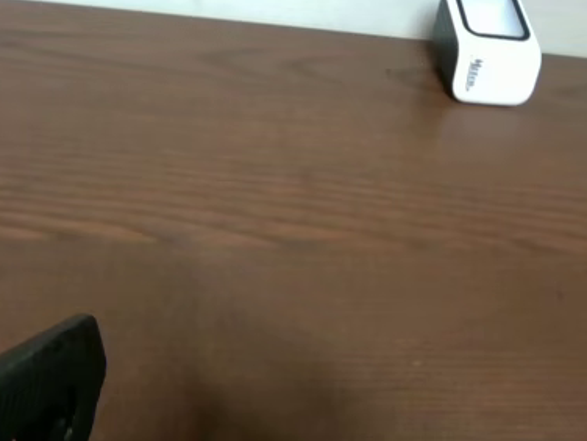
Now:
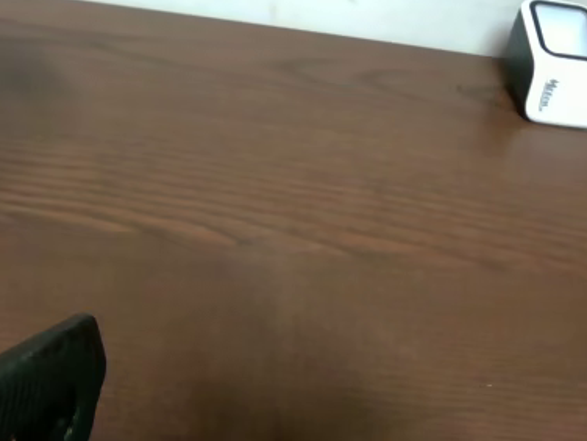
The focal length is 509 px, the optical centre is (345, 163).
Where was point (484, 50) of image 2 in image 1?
[412, 33]
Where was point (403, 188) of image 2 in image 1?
[332, 174]
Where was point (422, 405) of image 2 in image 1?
[349, 388]
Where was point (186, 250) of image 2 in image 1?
[104, 252]
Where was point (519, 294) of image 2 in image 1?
[446, 271]
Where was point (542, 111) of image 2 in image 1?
[469, 91]
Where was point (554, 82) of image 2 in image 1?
[479, 61]
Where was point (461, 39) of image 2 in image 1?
[388, 23]
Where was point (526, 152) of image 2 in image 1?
[455, 132]
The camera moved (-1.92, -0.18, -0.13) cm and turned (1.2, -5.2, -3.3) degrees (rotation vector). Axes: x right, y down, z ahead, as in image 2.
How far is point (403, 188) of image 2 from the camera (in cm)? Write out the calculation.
In image 1: (332, 174)
Lens distortion: small
With the camera's turn undone = (332, 174) rotated by (-1.2, 5.2, 3.3) degrees = (377, 185)
Parallax in x = 377 - 403 = -26 px
Pixels from centre = 377 - 345 = 32 px
Depth = (focal length * move right - pixels from centre * move ahead) / parallax = (509 * (-1.92) - 32 * (-0.13)) / (-26) = (-977.28 - (-4.16)) / (-26) = -973.12 / (-26) = 37.4 cm
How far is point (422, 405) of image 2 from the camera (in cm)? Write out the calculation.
In image 1: (349, 388)
Lens distortion: small
With the camera's turn undone = (349, 388) rotated by (-1.2, 5.2, 3.3) degrees = (382, 403)
Parallax in x = 382 - 422 = -40 px
Pixels from centre = 382 - 345 = 37 px
Depth = (focal length * move right - pixels from centre * move ahead) / parallax = (509 * (-1.92) - 37 * (-0.13)) / (-40) = (-977.28 - (-4.81)) / (-40) = -972.47 / (-40) = 24.3 cm
